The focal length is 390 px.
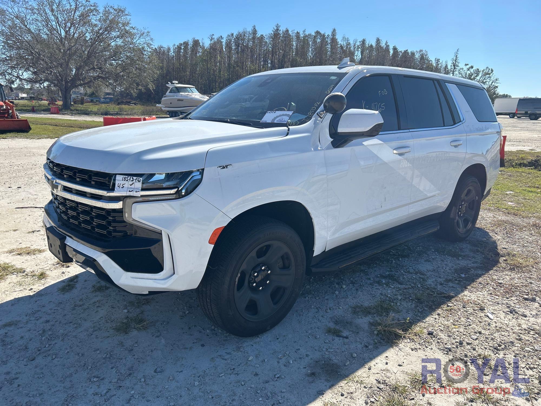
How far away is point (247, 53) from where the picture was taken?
237 feet

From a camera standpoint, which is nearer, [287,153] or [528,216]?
[287,153]

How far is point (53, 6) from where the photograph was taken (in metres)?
37.5

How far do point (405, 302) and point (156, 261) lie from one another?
230cm

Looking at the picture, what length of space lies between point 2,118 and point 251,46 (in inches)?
2428

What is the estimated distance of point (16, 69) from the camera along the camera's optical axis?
1500 inches

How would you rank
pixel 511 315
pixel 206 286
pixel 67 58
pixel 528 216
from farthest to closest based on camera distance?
pixel 67 58, pixel 528 216, pixel 511 315, pixel 206 286

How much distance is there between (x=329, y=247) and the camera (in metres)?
3.29

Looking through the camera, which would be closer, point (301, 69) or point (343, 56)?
point (301, 69)

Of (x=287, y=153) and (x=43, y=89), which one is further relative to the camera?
(x=43, y=89)

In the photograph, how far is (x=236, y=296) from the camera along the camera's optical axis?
2680 millimetres

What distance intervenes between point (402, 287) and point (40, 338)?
312 cm

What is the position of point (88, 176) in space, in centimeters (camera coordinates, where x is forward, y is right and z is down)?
(250, -117, -17)

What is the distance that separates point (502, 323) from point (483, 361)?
0.65m

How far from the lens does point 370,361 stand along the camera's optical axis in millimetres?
2717

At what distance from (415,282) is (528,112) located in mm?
56570

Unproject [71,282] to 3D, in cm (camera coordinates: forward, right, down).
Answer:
(364, -185, 74)

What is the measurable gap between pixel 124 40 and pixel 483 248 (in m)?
42.6

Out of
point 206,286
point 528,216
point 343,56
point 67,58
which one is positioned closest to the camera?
point 206,286

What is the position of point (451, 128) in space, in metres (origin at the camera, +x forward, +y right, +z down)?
(4.41, 2.04, -0.84)

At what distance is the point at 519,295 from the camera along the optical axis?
374 centimetres

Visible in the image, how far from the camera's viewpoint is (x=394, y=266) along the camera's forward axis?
4320mm

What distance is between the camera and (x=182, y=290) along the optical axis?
2.48 m
